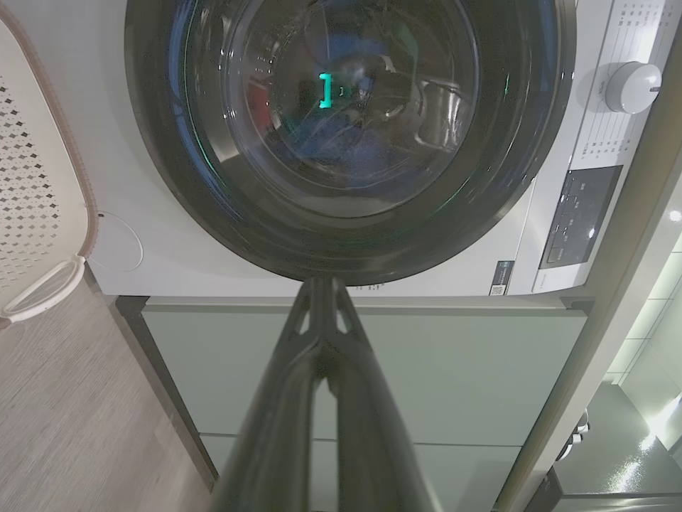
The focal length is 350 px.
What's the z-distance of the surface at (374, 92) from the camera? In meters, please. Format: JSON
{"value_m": 0.416}

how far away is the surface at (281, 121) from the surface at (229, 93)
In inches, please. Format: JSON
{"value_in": 2.8}

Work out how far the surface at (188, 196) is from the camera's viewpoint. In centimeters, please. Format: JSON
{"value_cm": 43.8}

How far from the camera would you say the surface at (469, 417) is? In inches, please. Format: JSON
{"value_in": 29.0}

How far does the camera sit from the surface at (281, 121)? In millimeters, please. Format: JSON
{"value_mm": 448}

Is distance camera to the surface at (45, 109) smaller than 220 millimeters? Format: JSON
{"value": false}

